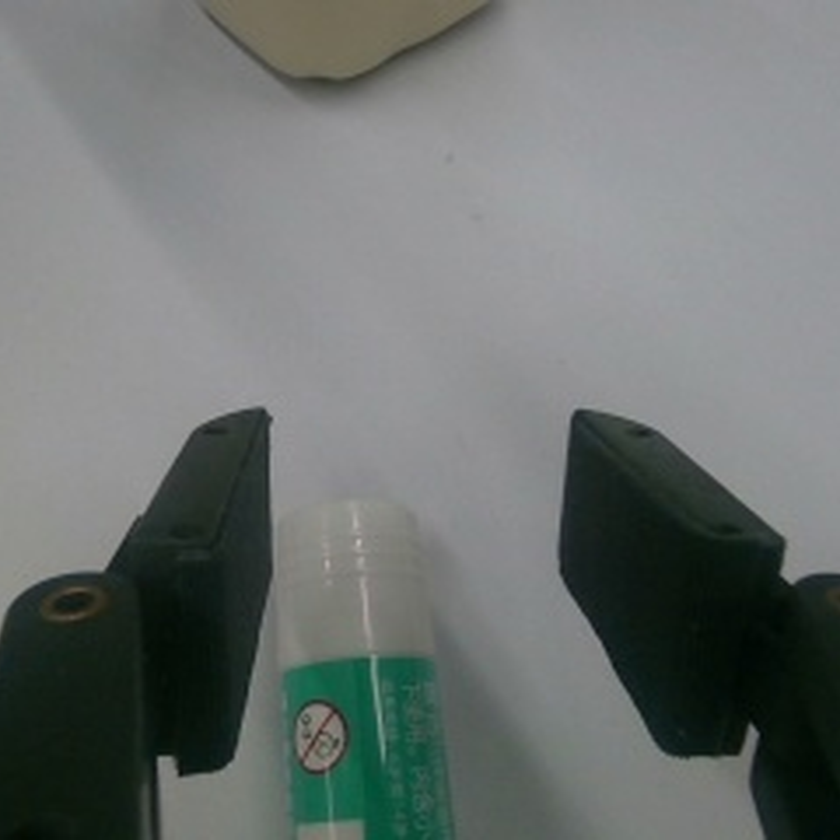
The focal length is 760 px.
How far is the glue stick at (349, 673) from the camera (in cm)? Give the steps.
True size ≈ 2.4 cm
Edges: (282, 679), (436, 667)
Apparent size = √((436 - 282)² + (679 - 667)²) = 154 px
Distance = focal length · true size / apparent size = 760 · 2.4 / 154 = 11.8 cm
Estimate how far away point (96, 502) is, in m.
0.154
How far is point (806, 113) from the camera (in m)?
0.201
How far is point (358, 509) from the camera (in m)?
0.129
